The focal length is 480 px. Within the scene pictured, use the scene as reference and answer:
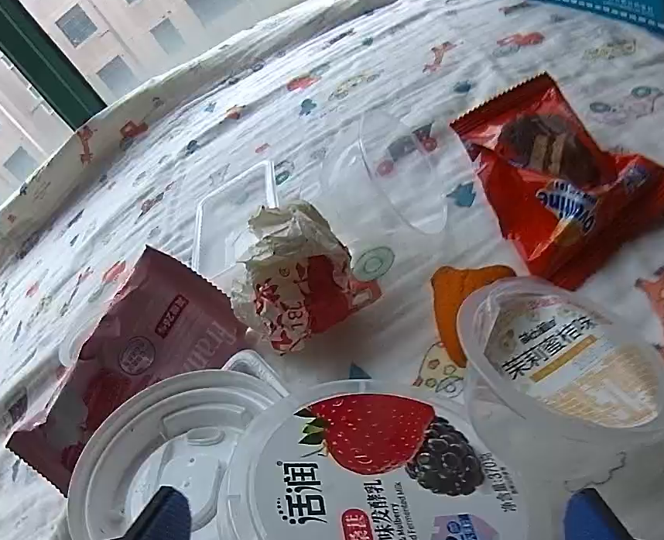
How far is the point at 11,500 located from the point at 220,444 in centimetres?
24.5

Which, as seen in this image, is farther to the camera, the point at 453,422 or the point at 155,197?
the point at 155,197

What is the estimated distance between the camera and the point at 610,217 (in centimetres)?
17.0

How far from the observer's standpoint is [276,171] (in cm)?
34.4

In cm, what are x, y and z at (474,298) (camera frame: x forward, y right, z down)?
(14.5, 4.5, 0.8)

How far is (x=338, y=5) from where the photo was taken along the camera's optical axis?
1.731 ft

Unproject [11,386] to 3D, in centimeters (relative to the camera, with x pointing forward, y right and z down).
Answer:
(34.7, -28.9, 8.7)

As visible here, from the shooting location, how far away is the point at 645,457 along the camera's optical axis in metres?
0.12

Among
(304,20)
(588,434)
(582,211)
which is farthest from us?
(304,20)

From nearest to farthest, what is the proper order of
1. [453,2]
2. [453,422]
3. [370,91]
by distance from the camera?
[453,422] → [370,91] → [453,2]

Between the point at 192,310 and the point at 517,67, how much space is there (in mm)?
263

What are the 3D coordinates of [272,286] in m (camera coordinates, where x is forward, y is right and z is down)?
(0.190, -0.024, 0.006)

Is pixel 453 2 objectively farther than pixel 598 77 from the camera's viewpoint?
Yes

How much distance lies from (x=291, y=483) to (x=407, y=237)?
0.15 meters

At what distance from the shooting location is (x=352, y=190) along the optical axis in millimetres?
282

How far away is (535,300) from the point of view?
13.9cm

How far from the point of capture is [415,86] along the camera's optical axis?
0.34 metres

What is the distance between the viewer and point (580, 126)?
0.20 meters

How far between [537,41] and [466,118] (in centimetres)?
15.7

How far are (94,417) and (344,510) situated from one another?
15.4 centimetres

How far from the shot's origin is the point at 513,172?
0.19 m

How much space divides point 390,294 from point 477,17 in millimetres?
318

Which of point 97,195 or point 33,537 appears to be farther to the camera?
point 97,195
